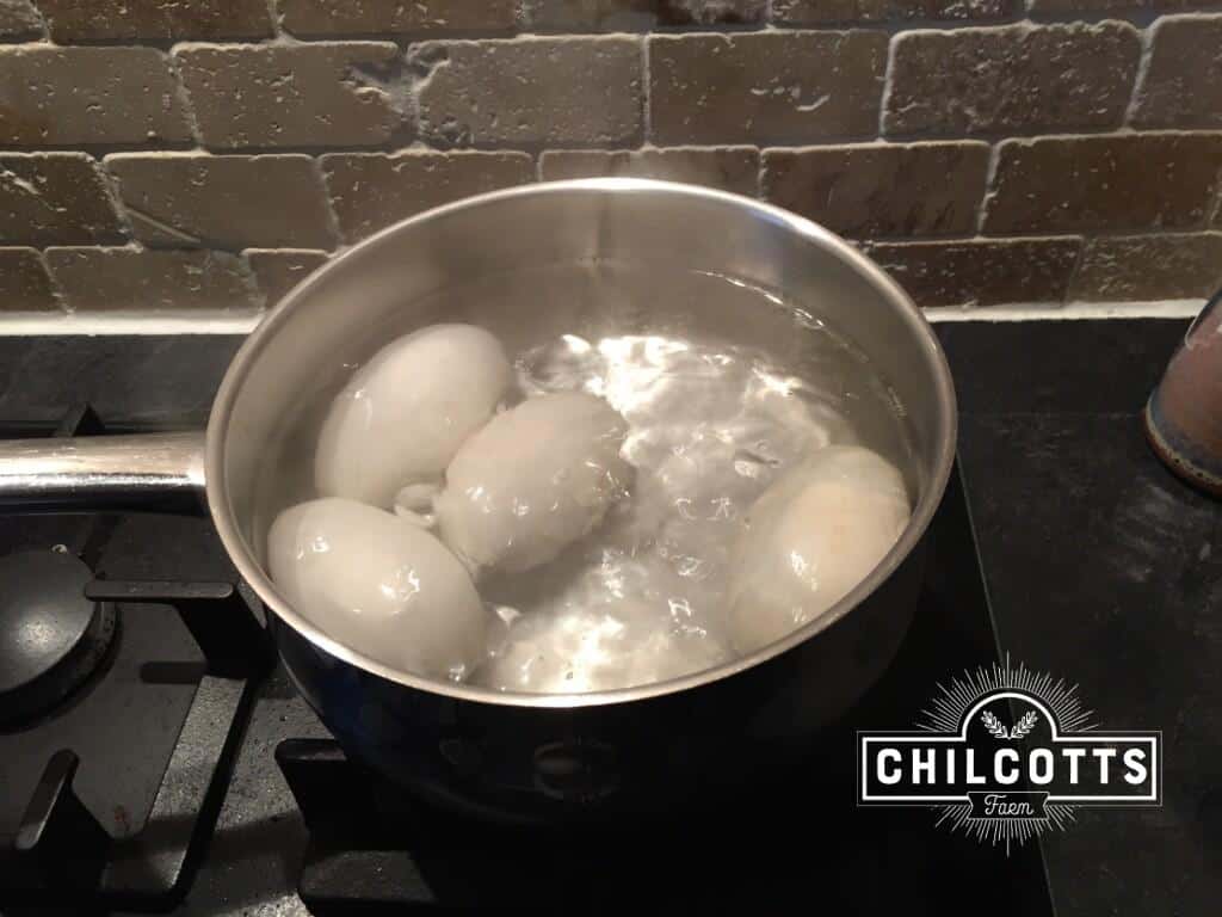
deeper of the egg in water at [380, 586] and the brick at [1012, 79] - the brick
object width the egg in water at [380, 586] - 3.6 centimetres
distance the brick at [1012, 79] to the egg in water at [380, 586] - 27.7 centimetres
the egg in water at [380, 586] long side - 6.6 centimetres
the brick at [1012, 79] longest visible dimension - 8.2 centimetres
